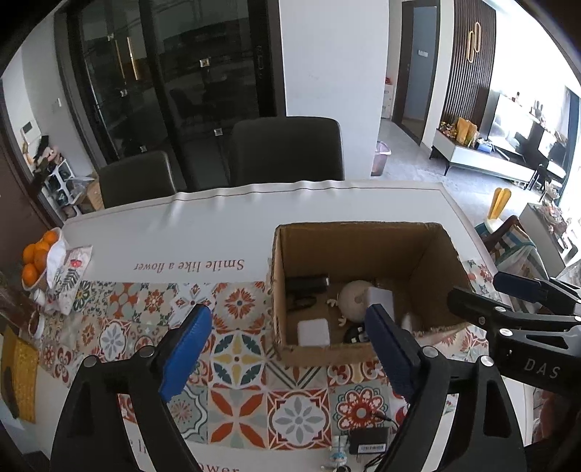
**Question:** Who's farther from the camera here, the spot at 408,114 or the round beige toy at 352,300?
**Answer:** the spot at 408,114

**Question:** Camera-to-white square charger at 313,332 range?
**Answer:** around 294 mm

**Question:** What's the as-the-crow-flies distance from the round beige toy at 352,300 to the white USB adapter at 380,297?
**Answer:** around 45 mm

